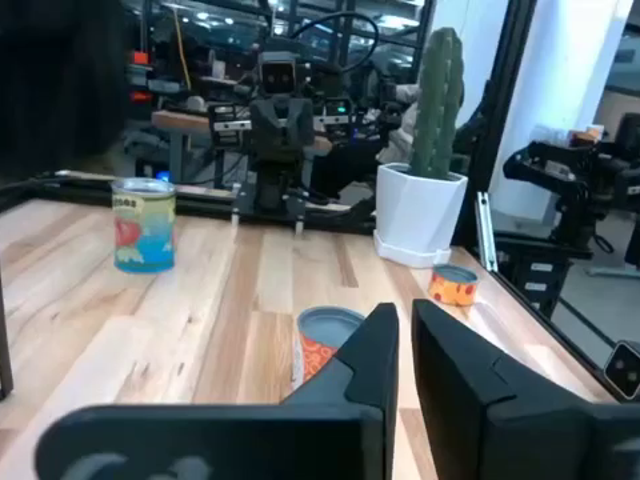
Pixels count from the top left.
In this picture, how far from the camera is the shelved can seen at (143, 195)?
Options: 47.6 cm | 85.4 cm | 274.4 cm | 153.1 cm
47.6 cm

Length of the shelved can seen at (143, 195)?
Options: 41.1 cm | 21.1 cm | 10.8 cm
10.8 cm

